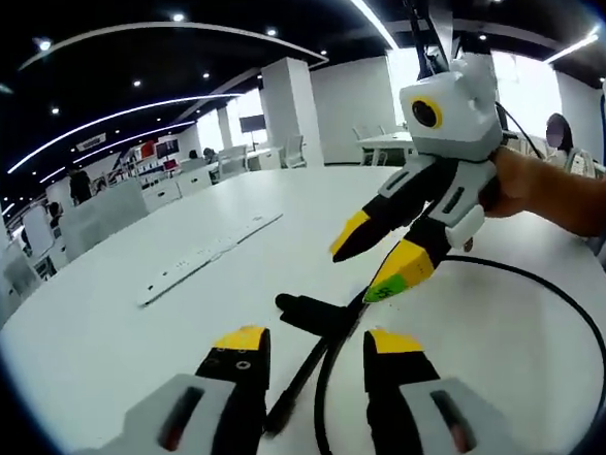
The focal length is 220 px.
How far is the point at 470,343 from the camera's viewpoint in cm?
10.8

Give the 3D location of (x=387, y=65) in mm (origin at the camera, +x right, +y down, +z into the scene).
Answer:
(1756, -3450, 3410)

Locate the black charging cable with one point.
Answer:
[573,304]

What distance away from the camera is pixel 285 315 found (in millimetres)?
182

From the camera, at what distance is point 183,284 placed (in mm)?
251

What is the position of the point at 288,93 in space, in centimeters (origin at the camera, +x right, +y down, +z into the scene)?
(-30.8, -262.7, 368.2)

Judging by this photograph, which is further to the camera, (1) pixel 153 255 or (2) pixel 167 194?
(2) pixel 167 194

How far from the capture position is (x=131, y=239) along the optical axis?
472mm

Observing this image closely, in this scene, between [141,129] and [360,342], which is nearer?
[360,342]

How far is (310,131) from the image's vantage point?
165.64 inches

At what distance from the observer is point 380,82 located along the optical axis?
3697mm

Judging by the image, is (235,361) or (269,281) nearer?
(235,361)

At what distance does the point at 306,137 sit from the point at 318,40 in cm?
207.2

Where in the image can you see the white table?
(121, 313)

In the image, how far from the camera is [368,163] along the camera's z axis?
226.4cm

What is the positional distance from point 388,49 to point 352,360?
516.2 cm

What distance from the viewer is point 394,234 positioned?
275 mm

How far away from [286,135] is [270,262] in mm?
4340

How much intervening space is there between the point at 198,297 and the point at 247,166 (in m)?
2.658
